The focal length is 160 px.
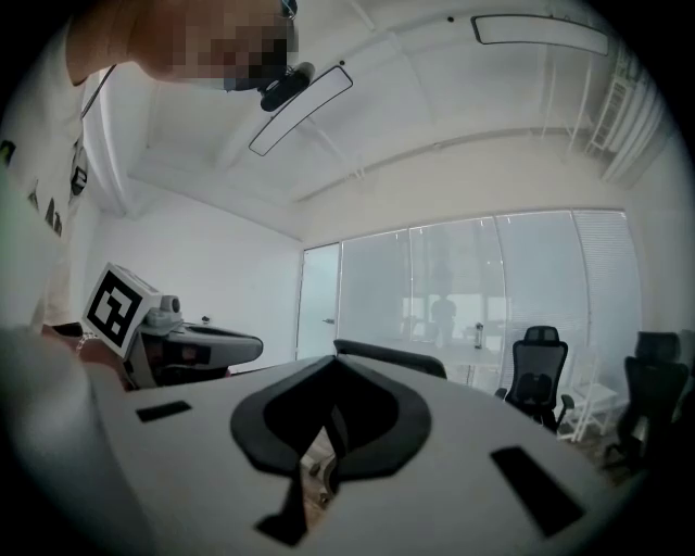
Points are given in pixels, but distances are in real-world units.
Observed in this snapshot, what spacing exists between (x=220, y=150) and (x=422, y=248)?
3.213 meters

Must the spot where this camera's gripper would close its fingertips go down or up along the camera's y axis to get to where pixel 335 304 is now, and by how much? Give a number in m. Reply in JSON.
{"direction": "down", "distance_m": 0.401}

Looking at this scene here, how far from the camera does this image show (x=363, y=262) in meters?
2.449

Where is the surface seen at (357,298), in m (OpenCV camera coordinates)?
(0.194, 0.317, 2.389)

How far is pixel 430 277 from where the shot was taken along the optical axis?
1849 millimetres

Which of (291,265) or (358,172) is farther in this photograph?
(291,265)

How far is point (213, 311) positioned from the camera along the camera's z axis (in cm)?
196.8

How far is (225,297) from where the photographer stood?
83.63 inches

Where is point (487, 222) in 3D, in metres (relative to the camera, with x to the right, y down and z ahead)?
(1.685, -0.646, 1.531)

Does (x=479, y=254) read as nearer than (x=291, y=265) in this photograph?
Yes

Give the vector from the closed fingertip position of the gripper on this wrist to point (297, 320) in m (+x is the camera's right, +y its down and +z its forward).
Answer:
(-0.930, 0.822, 3.002)

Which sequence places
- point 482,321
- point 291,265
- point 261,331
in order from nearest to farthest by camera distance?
point 482,321, point 261,331, point 291,265

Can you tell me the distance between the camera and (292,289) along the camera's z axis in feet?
10.142

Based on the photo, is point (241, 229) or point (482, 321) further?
point (241, 229)

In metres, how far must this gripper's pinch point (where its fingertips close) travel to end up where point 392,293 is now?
2.095

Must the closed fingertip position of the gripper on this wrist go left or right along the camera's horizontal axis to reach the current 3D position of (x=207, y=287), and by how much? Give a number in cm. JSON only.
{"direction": "left", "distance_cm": 193.5}

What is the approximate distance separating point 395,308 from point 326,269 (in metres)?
1.397

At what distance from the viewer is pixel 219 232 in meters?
2.111

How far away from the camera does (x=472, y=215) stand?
1630 mm

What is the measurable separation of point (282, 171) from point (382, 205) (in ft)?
5.713

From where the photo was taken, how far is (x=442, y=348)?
5.276 ft

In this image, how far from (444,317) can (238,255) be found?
9.852 ft

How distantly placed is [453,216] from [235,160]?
3252 mm

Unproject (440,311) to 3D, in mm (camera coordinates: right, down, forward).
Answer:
(1101, 398, 1711)

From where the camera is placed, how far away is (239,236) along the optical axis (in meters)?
2.354

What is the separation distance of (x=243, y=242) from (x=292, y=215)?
4.088ft

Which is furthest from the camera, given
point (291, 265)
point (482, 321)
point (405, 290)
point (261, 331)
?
point (291, 265)
